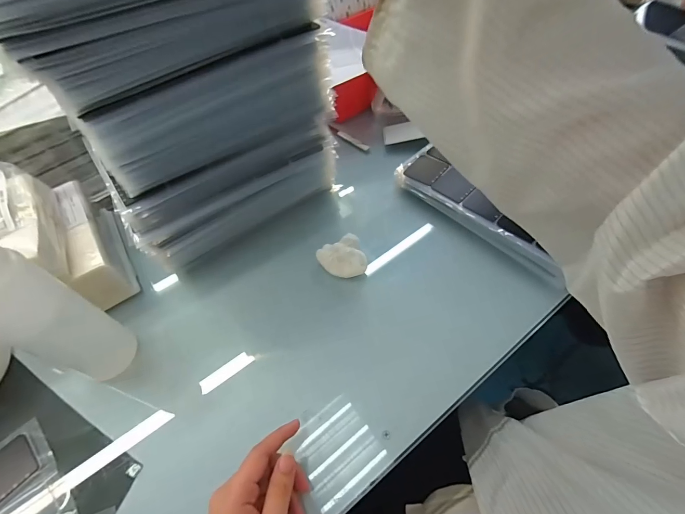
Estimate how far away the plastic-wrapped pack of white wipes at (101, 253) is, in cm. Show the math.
Edges: (66, 182), (111, 308)
True span ~ 18.5 cm
Apparent span = sqrt((111 - 66)**2 + (308 - 182)**2) = 134 px
Focal length ~ 340 px
Distance from the camera = focal length * true span / apparent span = 340 * 18.5 / 134 = 46.9 cm
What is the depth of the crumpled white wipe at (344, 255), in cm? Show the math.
Edges: (317, 260), (358, 240)
True span ~ 6.1 cm
Apparent span = sqrt((358 - 317)**2 + (260 - 240)**2) = 46 px
Distance from the camera = focal length * true span / apparent span = 340 * 6.1 / 46 = 45.1 cm
